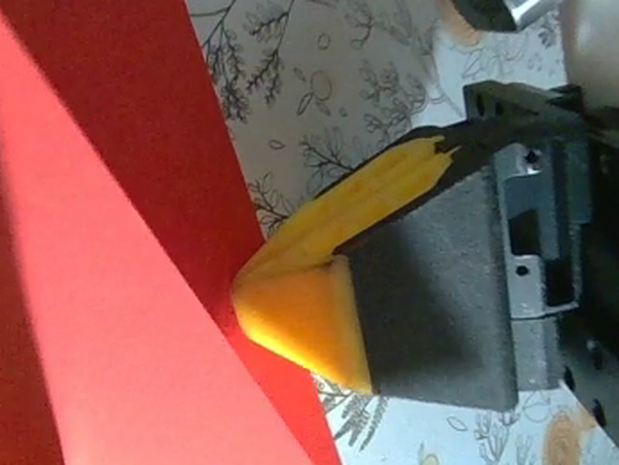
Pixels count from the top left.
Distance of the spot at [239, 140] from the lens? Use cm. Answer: About 18.5 centimeters.
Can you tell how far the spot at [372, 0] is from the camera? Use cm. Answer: About 23.3 centimeters.
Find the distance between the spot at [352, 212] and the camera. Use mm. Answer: About 165 millimeters.
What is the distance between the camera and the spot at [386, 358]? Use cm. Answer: About 15.7 centimeters.
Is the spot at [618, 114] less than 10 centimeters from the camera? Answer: No.
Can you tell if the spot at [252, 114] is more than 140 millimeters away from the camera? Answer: Yes.
